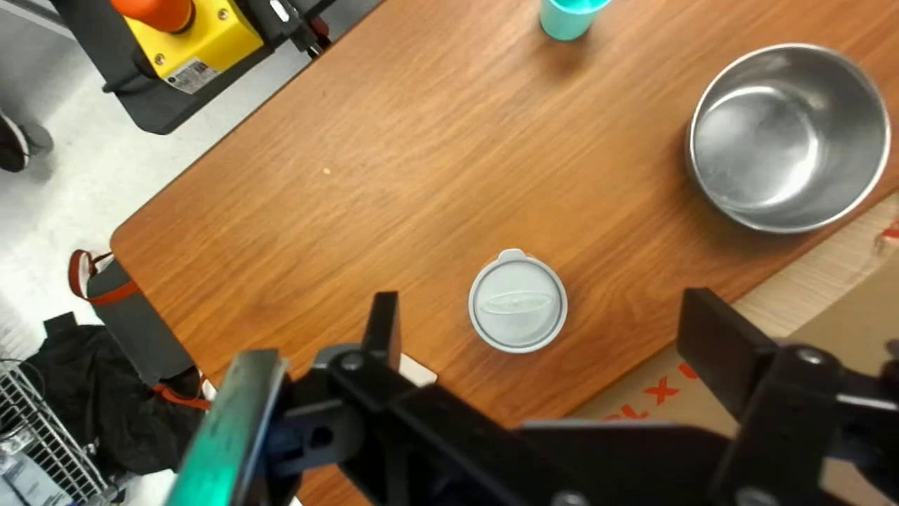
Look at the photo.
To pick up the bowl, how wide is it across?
roughly 12.2 centimeters
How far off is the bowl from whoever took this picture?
roughly 37.4 centimeters
